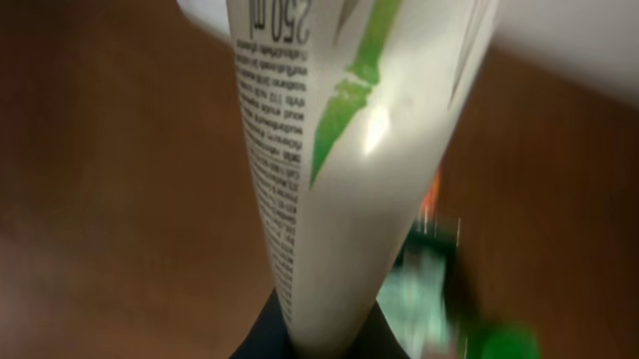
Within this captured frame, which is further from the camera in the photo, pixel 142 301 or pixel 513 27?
pixel 513 27

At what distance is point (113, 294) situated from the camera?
0.333 m

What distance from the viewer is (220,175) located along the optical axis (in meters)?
0.368

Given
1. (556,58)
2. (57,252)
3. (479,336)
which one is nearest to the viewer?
(57,252)

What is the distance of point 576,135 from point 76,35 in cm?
65.6

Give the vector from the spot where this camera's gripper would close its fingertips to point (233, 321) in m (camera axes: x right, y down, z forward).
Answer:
(-0.090, 0.120, 0.254)

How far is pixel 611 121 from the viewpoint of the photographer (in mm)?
470

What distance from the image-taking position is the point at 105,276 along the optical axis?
0.334 meters

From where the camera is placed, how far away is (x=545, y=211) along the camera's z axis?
16.98 inches

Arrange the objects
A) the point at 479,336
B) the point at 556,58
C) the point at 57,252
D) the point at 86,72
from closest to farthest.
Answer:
1. the point at 57,252
2. the point at 86,72
3. the point at 479,336
4. the point at 556,58

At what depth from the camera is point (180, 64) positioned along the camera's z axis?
0.377m

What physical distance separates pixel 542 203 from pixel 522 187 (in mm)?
36

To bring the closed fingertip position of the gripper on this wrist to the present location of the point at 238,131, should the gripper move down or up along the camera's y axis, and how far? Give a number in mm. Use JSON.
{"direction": "up", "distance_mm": 90}

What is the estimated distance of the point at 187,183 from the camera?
361 millimetres

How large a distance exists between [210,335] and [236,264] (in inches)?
3.05

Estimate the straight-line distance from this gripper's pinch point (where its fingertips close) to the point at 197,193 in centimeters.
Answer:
29.8

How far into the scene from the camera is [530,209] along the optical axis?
428 mm

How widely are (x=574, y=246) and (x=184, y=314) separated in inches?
19.63

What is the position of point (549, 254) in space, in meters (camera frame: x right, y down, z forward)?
(0.308, 0.101, 0.424)

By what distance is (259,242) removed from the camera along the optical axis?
1.196ft

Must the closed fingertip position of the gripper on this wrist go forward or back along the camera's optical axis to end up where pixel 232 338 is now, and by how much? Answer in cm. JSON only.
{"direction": "forward", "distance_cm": 25.1}

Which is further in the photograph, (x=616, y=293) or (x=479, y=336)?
(x=616, y=293)

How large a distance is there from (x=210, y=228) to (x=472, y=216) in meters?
0.322

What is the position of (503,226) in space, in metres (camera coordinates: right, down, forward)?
(0.243, 0.063, 0.418)

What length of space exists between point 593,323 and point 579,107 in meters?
0.297

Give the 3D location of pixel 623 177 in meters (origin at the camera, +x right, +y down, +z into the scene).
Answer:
(0.440, -0.002, 0.461)

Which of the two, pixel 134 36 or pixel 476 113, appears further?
pixel 476 113
